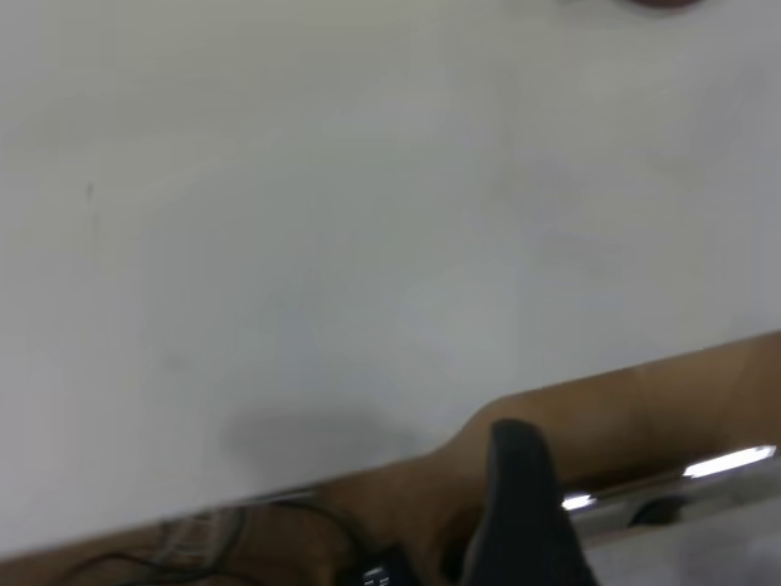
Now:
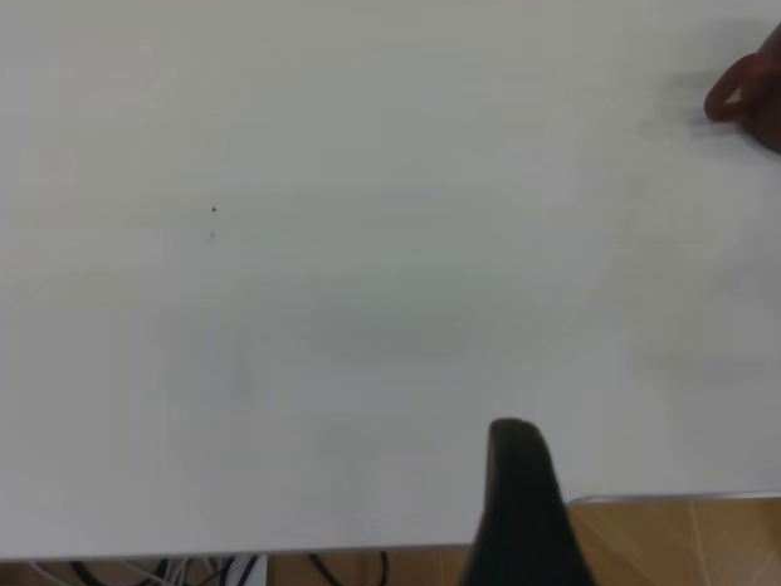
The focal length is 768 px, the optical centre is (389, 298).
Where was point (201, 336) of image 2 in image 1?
[117, 327]
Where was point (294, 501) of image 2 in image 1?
[247, 461]
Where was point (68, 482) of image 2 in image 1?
[37, 490]
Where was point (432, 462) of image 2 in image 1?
[360, 399]
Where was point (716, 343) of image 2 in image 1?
[598, 231]
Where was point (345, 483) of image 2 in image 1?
[288, 435]
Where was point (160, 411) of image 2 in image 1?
[100, 408]
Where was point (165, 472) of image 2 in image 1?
[123, 462]
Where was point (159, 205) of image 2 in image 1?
[29, 197]
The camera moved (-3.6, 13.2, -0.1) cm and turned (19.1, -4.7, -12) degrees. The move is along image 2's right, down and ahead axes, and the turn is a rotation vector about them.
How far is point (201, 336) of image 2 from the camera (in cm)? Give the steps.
Match in image 1: (117, 327)
Lens distortion: small
Corrected for the turn = (117, 327) rotated by (-19.1, 4.7, 12) degrees = (145, 536)
Parallax in y = 536 - 336 = 200 px
Pixels from centre = 536 - 298 = 238 px
Depth = (focal length · move down - pixels from centre · move ahead) / parallax = (768 · 13.2 - 238 · (-0.1)) / 200 = (10137.6 - (-23.8)) / 200 = 10161.4 / 200 = 50.8 cm
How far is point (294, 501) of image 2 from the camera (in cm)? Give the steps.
Match in image 1: (247, 461)
Lens distortion: small
Corrected for the turn = (247, 461) rotated by (-19.1, 4.7, 12) degrees = (234, 721)
Parallax in y = 721 - 501 = 220 px
Pixels from centre = 721 - 298 = 423 px
Depth = (focal length · move down - pixels from centre · move ahead) / parallax = (768 · 13.2 - 423 · (-0.1)) / 220 = (10137.6 - (-42.3)) / 220 = 10179.9 / 220 = 46.3 cm
